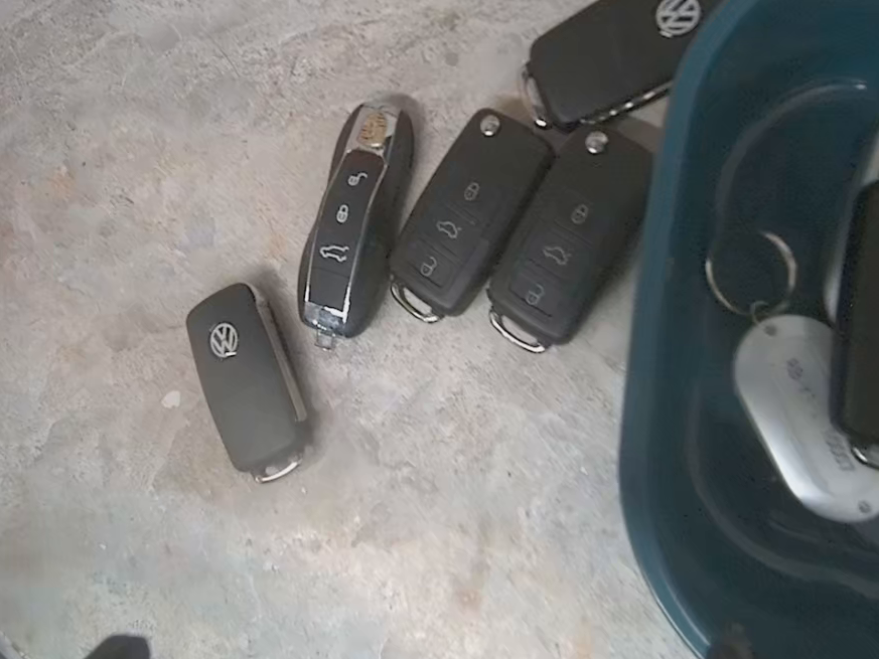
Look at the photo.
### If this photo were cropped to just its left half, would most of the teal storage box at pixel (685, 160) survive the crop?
no

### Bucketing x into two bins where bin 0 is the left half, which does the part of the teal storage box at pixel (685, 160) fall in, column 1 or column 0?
column 1

